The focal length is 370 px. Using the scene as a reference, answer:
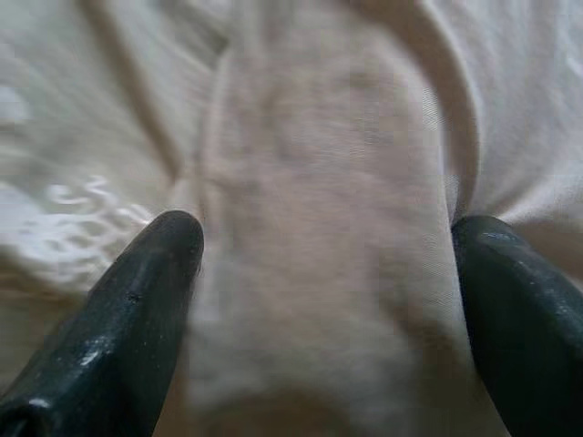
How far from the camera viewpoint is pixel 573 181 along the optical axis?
94mm

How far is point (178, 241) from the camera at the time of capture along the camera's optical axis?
0.277 feet

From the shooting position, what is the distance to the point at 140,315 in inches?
2.45

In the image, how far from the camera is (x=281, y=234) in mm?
89

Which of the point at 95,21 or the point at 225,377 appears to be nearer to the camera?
the point at 225,377

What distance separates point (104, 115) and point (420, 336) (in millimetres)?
146

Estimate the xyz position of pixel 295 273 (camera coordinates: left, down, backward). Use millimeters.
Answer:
(0, 13, -84)

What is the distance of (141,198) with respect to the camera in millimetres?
151

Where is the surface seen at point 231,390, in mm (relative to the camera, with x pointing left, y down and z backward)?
(14, 39, -82)

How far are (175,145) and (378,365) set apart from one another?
0.12 m

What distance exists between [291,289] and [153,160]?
10.1cm

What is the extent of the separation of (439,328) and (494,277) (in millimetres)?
15

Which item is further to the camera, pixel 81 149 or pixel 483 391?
pixel 81 149

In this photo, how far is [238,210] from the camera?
99 mm

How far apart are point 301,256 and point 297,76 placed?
4.9 centimetres

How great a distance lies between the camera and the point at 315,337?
7.9 centimetres

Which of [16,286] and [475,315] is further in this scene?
[16,286]

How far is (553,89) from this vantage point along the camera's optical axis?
9.5 centimetres

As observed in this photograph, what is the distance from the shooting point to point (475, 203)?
0.09 metres

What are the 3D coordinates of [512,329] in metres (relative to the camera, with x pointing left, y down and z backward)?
(-0.041, 0.021, -0.067)

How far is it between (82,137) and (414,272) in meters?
0.14
